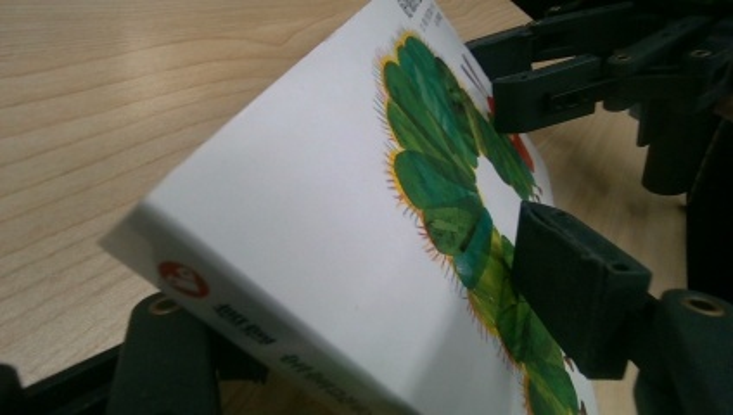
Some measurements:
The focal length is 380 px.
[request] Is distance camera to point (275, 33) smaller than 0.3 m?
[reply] yes
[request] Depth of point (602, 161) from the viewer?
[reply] about 0.286 m
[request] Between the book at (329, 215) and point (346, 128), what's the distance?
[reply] about 0.021 m
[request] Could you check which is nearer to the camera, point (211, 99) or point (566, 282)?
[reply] point (566, 282)
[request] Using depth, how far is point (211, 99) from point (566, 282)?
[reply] about 0.136 m
